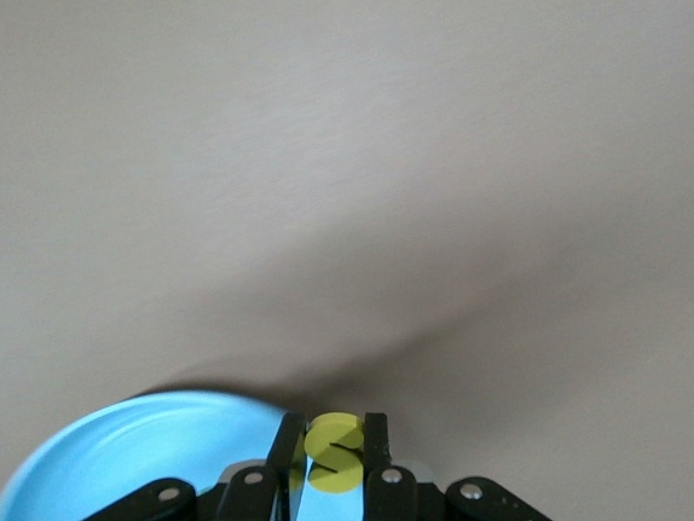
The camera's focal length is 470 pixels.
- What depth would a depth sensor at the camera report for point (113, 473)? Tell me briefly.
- Close to 24.2 centimetres.
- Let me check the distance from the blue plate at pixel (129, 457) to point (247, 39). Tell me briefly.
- About 21.5 centimetres.
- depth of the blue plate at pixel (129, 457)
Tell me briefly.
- 24.0 centimetres or so.
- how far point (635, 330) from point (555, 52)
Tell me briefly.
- Looks like 14.6 centimetres.
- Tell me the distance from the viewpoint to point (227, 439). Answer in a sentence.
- The depth is 23.8 centimetres.
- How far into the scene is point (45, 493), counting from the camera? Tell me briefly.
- 23.6 centimetres or so.
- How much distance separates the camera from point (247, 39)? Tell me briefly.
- About 22.1 centimetres.
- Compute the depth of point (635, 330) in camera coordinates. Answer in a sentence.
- It's about 23.6 centimetres away.
